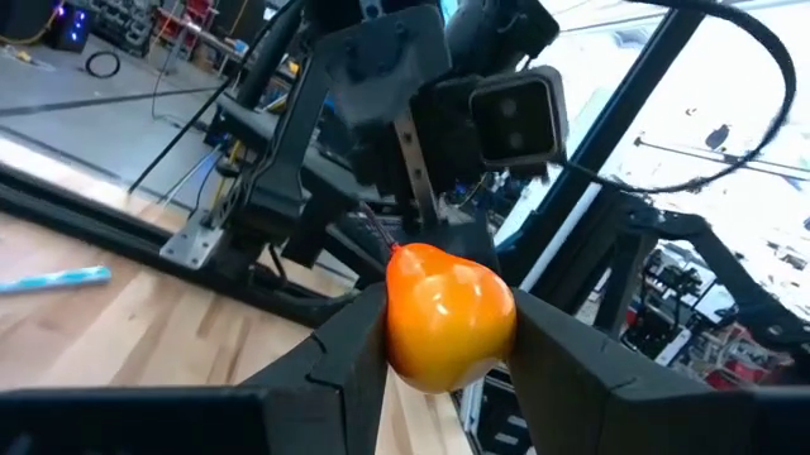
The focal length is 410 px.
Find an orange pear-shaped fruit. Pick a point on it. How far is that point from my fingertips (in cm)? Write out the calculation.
Where the fingertips would meet: at (446, 302), depth ≈ 11.0 cm
Orange pear-shaped fruit: at (451, 321), depth ≈ 8.2 cm
Ahead = object depth - fingertip depth = 8.2 - 11.0 = -2.8 cm
Right of the fingertips ≈ -0.2 cm
Down from the fingertips ≈ -0.1 cm
Straight-line distance = √(ahead² + right² + down²) = √((-2.8)² + (-0.2)² + (-0.1)²) = 2.8 cm
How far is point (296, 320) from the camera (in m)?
0.562
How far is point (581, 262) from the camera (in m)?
3.972
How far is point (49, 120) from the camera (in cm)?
251.0
